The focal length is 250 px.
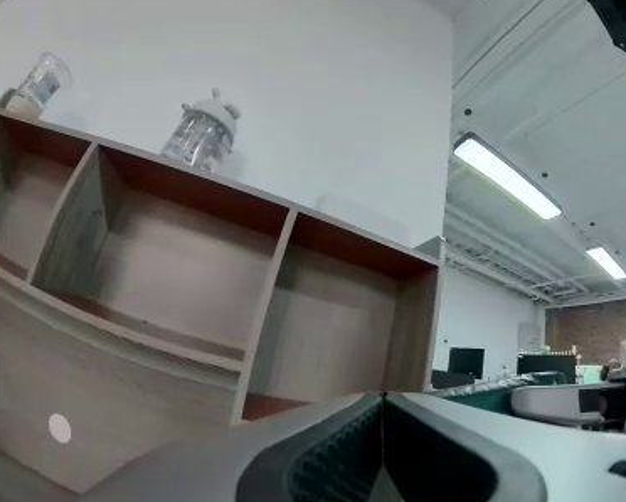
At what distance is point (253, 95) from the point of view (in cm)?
54.6

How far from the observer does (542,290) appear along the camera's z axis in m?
3.677

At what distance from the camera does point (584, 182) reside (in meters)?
1.536

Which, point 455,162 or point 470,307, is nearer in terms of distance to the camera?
point 455,162

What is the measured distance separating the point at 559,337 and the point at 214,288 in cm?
616.4

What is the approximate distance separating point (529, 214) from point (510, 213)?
0.227m

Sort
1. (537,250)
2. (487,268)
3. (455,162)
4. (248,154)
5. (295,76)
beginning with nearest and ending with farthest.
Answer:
(248,154)
(295,76)
(455,162)
(537,250)
(487,268)

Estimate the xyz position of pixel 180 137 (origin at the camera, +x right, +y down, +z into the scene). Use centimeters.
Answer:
(-20.9, -17.4, 38.0)

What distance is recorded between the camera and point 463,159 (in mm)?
1503

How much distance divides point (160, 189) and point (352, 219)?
345 mm

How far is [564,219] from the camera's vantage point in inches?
81.63

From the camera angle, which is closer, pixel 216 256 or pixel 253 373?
pixel 253 373

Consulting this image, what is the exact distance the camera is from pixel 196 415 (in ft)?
1.153

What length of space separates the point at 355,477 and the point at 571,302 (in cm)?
615.1

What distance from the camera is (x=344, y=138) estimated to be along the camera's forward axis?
0.570m

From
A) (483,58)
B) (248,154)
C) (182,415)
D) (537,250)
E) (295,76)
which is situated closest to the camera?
(182,415)

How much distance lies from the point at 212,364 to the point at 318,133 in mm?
494

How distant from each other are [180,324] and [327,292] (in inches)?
9.94

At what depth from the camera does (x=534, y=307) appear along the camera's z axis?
4003mm

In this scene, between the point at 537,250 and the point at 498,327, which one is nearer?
the point at 537,250

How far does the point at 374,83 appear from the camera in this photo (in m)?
0.659

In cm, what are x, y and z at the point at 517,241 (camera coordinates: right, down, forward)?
(278.2, -18.3, 277.4)

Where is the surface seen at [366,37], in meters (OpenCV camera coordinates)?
(0.136, -0.729, 0.725)
